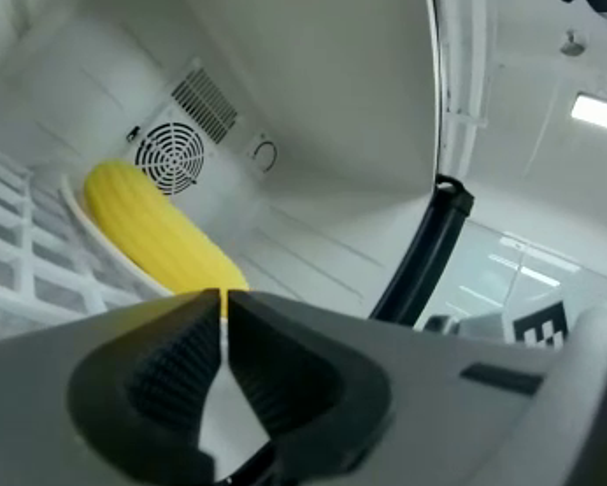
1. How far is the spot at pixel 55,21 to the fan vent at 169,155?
About 16 centimeters, straight-line.
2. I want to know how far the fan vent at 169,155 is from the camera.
The camera is 23 centimeters from the fan vent at 169,155.
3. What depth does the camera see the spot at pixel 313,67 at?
Roughly 20 centimeters from the viewpoint.
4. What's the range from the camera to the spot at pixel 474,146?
Maybe 222 centimeters.
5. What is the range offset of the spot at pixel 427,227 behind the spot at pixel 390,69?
The spot at pixel 427,227 is farther by 15 centimeters.
